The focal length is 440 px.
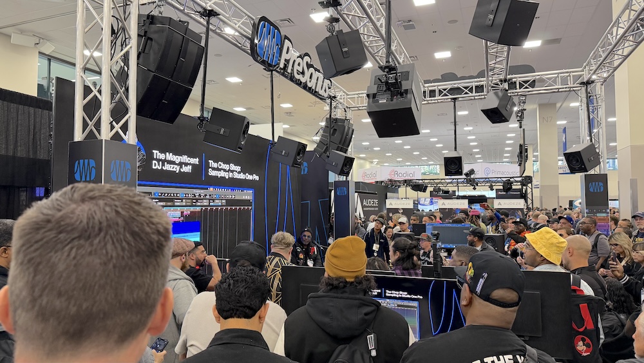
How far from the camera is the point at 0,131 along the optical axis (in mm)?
4129

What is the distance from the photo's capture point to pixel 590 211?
827 cm

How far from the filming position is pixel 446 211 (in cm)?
1402

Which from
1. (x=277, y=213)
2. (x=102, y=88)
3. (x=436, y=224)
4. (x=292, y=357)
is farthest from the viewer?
(x=277, y=213)

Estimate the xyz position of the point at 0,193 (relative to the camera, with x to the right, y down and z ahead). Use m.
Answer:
(-3.04, 0.11, 4.16)

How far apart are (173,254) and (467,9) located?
6264 mm

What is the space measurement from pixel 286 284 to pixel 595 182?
787cm

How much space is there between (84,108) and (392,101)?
3191 mm

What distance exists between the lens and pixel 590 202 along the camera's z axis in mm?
8289

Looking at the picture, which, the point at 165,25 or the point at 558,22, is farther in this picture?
the point at 558,22

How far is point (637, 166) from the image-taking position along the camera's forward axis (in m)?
8.42

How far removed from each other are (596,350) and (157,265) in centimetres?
223

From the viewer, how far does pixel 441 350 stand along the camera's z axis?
1.31 metres

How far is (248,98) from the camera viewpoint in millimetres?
12320

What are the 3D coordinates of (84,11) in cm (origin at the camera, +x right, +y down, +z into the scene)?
(-185, -132, 342)

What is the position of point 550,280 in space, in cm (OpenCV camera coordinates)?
(109, 47, 209)

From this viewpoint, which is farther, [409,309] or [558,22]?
[558,22]

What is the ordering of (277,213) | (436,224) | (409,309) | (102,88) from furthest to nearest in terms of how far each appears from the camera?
(277,213) → (436,224) → (102,88) → (409,309)

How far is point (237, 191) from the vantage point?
721 cm

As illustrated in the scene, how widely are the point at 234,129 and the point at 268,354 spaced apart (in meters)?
4.46

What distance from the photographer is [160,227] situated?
1.94 feet

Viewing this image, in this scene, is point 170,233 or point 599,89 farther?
point 599,89

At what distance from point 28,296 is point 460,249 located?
3547 millimetres
